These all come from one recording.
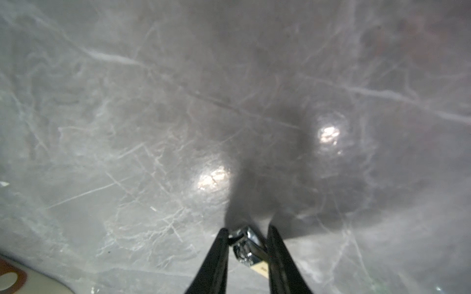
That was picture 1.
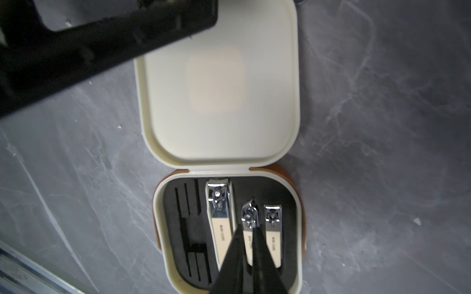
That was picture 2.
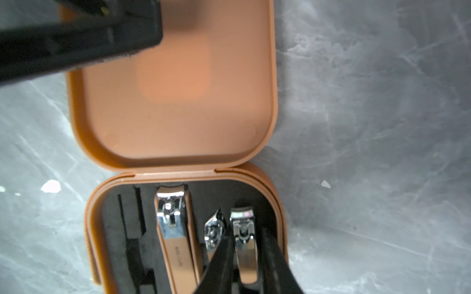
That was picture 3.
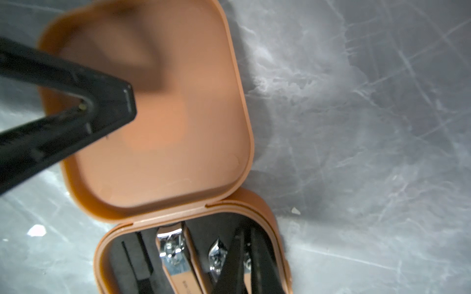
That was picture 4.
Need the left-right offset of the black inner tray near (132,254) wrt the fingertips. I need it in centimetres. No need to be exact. 7 left
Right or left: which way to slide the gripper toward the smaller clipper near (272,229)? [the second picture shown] right
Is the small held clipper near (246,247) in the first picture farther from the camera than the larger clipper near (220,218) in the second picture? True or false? False.
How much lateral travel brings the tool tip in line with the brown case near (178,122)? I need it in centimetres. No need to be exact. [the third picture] 4 left
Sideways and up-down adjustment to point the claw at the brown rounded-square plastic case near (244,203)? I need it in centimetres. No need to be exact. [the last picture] 0 right, then 2 up
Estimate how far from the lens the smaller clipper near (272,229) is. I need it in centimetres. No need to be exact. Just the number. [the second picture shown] 11
